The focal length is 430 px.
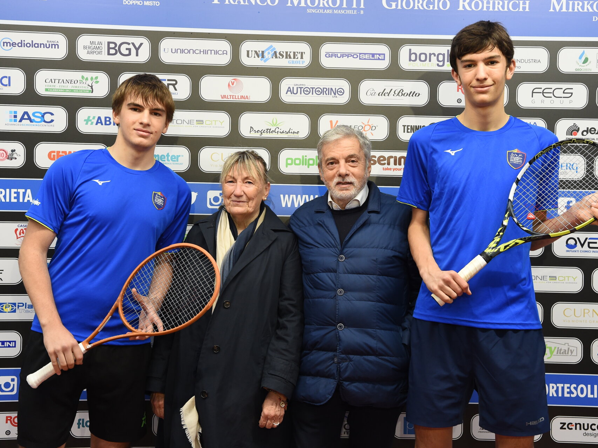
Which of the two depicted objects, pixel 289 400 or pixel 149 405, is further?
pixel 149 405

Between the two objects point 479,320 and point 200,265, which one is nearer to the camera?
point 479,320

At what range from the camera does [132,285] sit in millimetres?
2447

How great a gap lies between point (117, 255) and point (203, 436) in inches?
42.6

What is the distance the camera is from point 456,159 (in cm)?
221

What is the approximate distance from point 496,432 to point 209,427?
145cm

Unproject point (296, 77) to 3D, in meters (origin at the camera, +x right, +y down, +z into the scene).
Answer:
(-0.02, -1.09, 3.19)

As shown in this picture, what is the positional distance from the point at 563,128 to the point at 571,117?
10 cm

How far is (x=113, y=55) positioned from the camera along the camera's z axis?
3209 millimetres

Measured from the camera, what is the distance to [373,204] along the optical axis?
8.18 feet

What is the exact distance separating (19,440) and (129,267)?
1.09 meters

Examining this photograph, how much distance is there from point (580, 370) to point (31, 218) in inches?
150

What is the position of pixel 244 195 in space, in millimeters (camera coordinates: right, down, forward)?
(-311, -163, 2483)

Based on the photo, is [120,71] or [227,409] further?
[120,71]

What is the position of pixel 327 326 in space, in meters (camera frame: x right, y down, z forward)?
(0.16, 0.56, 2.34)

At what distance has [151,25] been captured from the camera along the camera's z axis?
3201mm

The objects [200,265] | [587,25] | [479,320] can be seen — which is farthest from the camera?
[587,25]

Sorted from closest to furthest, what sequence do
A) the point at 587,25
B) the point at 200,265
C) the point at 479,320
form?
the point at 479,320 → the point at 200,265 → the point at 587,25

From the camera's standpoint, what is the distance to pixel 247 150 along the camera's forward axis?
2793 millimetres

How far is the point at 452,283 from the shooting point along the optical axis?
6.63 ft

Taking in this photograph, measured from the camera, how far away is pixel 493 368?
2.08 metres

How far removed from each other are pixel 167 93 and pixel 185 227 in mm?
826

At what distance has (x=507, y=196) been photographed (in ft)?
6.97
